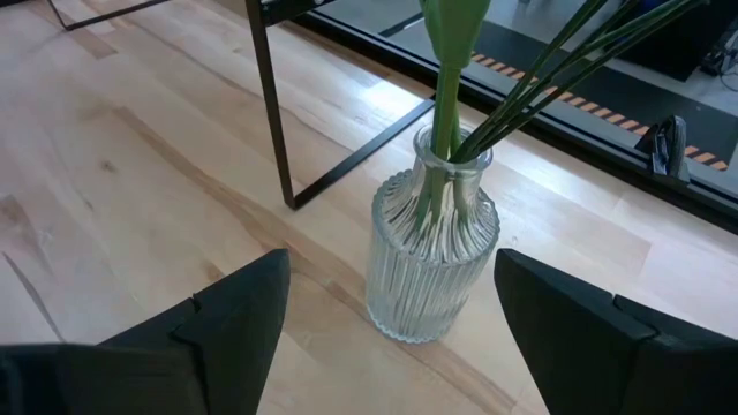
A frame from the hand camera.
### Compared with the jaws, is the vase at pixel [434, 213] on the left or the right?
right

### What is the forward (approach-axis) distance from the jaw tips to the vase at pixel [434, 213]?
1.8 inches

